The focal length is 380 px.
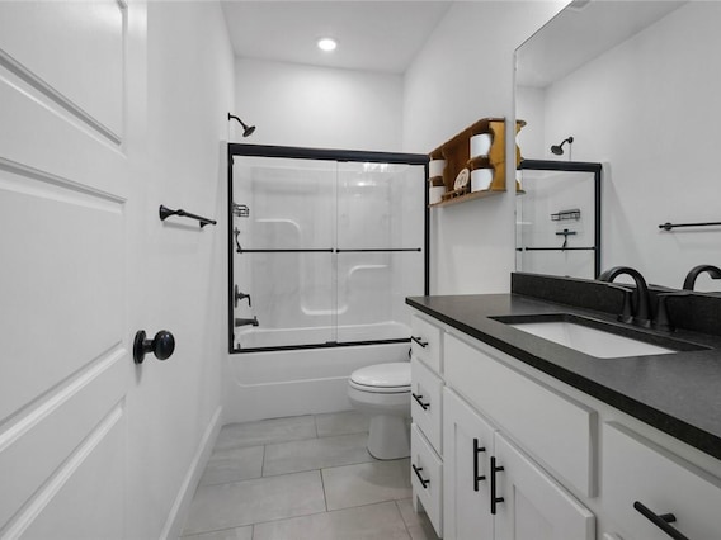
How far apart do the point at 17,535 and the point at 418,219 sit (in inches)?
106

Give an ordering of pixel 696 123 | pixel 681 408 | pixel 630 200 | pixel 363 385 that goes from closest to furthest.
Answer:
1. pixel 681 408
2. pixel 696 123
3. pixel 630 200
4. pixel 363 385

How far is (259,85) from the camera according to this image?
3.12 metres

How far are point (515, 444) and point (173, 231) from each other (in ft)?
4.47

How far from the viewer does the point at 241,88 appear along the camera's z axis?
3.09 metres

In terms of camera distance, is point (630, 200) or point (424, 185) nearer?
point (630, 200)

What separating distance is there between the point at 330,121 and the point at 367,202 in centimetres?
85

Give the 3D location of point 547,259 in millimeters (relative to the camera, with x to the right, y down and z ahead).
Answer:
(803, -46, 1605)

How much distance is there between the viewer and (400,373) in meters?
2.14

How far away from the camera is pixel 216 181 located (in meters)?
2.38

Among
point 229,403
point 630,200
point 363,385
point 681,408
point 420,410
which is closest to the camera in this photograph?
point 681,408

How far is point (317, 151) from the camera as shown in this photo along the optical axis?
268cm

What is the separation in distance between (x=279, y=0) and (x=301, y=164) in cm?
100

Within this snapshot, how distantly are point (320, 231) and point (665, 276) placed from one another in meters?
2.20

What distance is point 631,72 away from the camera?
119cm

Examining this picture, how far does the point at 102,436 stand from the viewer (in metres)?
0.76

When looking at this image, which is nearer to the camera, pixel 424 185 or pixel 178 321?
pixel 178 321

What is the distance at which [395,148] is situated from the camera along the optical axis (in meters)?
3.40

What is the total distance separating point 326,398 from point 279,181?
63.5 inches

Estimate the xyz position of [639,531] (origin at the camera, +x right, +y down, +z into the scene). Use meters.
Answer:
(0.40, 0.38, 0.54)

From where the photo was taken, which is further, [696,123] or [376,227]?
[376,227]

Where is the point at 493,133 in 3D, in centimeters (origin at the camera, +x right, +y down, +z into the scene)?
(65, -67, 185)

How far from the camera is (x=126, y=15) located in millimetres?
851
